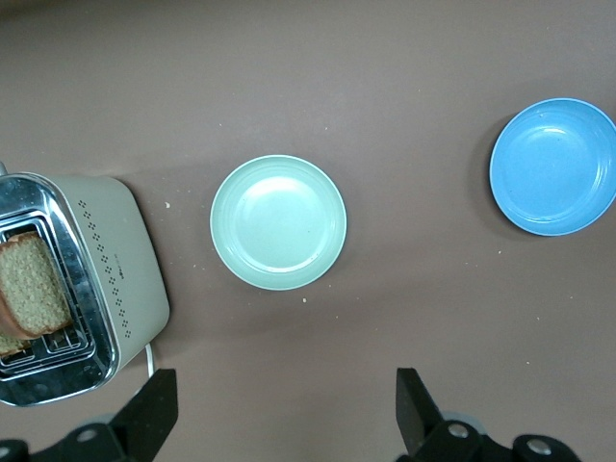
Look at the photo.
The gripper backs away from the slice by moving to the right.
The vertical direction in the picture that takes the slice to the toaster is up.
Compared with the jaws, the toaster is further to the left in the image.
